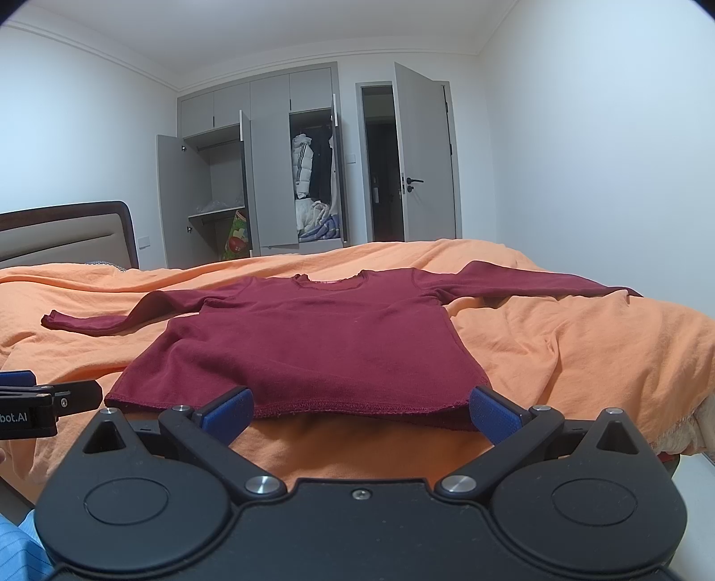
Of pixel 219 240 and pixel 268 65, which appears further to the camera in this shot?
pixel 219 240

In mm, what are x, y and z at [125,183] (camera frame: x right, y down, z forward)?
(-1968, -1027, 2145)

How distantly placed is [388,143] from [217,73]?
1973mm

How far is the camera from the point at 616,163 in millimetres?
1160

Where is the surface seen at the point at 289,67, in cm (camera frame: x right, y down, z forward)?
(-70.5, -233.6, 261.6)

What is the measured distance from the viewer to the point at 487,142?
2758 mm

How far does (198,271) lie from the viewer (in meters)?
0.903

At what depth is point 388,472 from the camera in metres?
0.208

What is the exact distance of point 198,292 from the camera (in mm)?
628

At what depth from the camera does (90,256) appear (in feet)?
5.285

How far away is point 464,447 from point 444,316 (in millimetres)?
205

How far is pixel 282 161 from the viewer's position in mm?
2888

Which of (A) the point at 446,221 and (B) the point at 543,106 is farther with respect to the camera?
(A) the point at 446,221

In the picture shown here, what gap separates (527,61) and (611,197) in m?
1.255

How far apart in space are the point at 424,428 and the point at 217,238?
3.896 metres

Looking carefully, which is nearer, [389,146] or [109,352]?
[109,352]

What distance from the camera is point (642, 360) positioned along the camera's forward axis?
0.223 meters

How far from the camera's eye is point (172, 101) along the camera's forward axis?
8.499 feet

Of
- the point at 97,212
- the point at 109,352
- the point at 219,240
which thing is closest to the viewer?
the point at 109,352

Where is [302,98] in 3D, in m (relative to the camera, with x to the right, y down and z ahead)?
(-0.567, -1.976, 2.718)

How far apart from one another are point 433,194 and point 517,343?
261.7 centimetres

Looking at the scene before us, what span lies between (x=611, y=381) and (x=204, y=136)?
3734 mm

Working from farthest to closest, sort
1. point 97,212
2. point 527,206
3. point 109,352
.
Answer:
1. point 527,206
2. point 97,212
3. point 109,352
